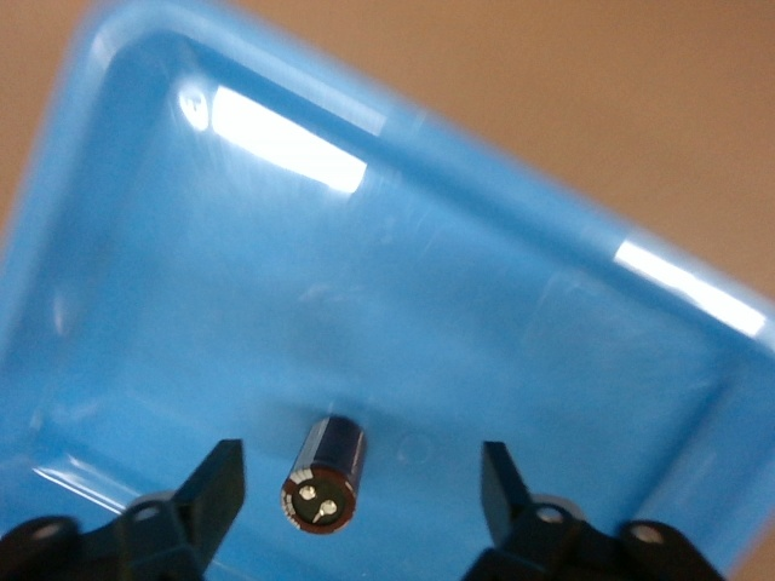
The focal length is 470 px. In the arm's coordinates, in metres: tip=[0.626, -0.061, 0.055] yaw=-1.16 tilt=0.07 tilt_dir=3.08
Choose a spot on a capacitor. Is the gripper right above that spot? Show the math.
Capacitor: pixel (325, 473)
Going straight down, the gripper lands at: (373, 409)
Error right in the picture ≈ -0.015 m
Error up in the picture ≈ -0.005 m
Picture right, in the arm's axes = (cos(yaw), sin(yaw)) = (cos(-1.16), sin(-1.16)) = (0.399, -0.917)
Picture up, in the arm's axes = (-sin(yaw), cos(yaw)) = (0.917, 0.399)
Move = error right · picture right + error up · picture up = -0.015 · (0.399, -0.917) + (-0.005) · (0.917, 0.399) = (-0.011, 0.012) m
Goal = tip + move = (0.626, -0.061) + (-0.011, 0.012) = (0.615, -0.049) m
Distance to move = √((-0.011)² + 0.012²) = 0.016 m
Lined up (within 0.02 m)? 0.016 < 0.02, so yes
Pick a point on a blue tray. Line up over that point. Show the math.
Blue tray: pixel (147, 195)
Going straight down, the gripper lands at: (373, 409)
Error right in the picture ≈ -0.098 m
Error up in the picture ≈ 0.101 m
Picture right, in the arm's axes = (cos(yaw), sin(yaw)) = (cos(-1.16), sin(-1.16)) = (0.399, -0.917)
Picture up, in the arm's axes = (-sin(yaw), cos(yaw)) = (0.917, 0.399)
Move = error right · picture right + error up · picture up = -0.098 · (0.399, -0.917) + 0.101 · (0.917, 0.399) = (0.054, 0.130) m
Goal = tip + move = (0.626, -0.061) + (0.054, 0.130) = (0.680, 0.069) m
Distance to move = √(0.054² + 0.130²) = 0.141 m
Lined up already (within 0.02 m)? 0.141 ≥ 0.02, so no
